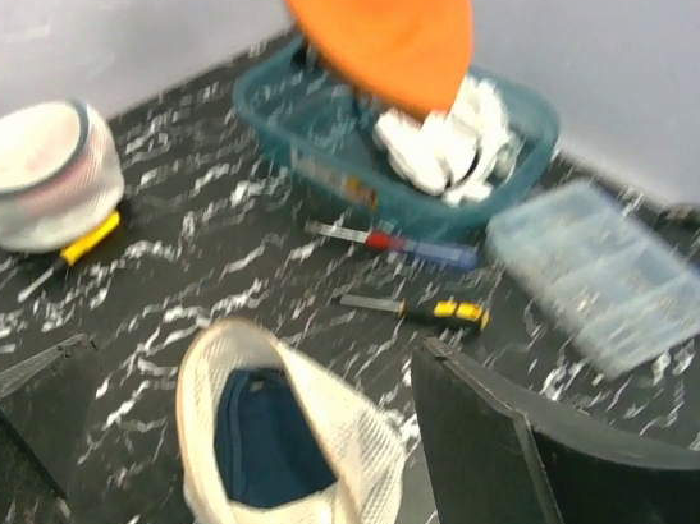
> Is pixel x=179, y=336 in excess of 1 meter from the lens? (Y/N)
N
> How far is it from pixel x=648, y=431 over to pixel x=124, y=42?
about 0.774 meters
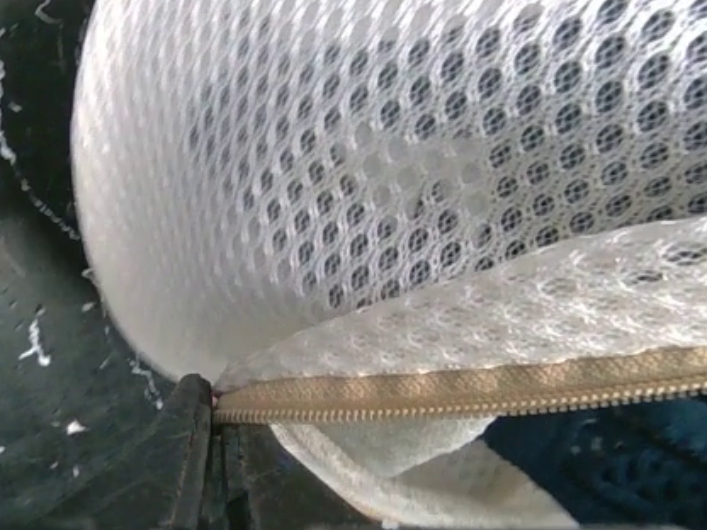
> Is pixel x=531, y=294 in excess of 0.2 meters from the lens? (Y/N)
N
> How far is it from pixel x=447, y=172 over to pixel x=544, y=145?
about 0.013 meters
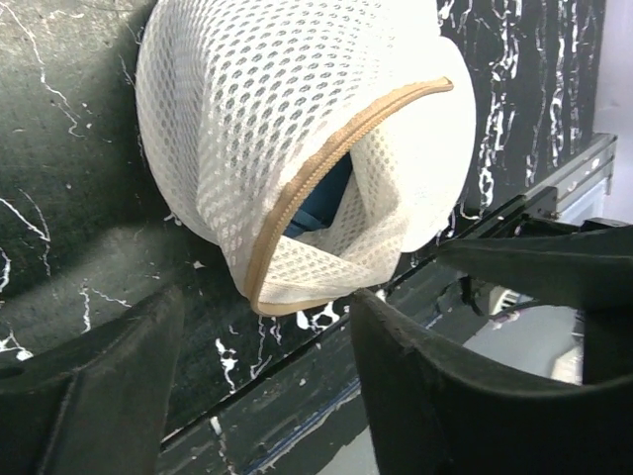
> Is pixel x=293, y=369 in excess of 0.2 meters from the lens? (Y/N)
Y
> How far is it from pixel x=148, y=374 over to pixel x=361, y=318?
about 0.064 meters
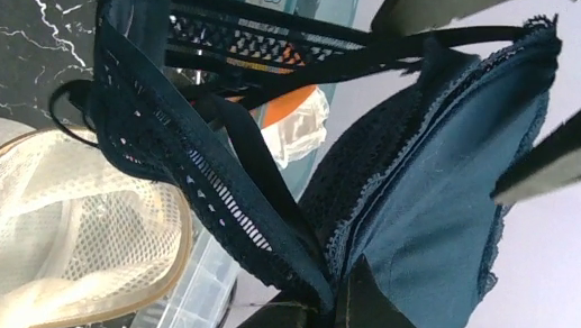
> Is pixel x=368, y=291 in excess of 0.04 meters from the lens? (Y/N)
Y
> How far is it from pixel x=426, y=143 over to pixel x=441, y=6?
about 0.101 meters
